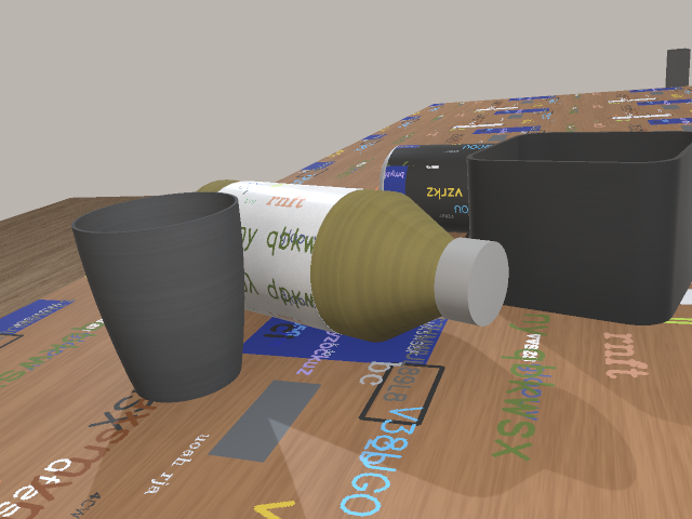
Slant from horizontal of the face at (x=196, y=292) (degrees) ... 84
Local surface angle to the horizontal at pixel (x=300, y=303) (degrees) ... 73
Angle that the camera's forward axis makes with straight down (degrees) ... 72
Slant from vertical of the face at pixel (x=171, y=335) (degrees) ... 9
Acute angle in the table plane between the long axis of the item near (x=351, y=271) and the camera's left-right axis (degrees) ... 40
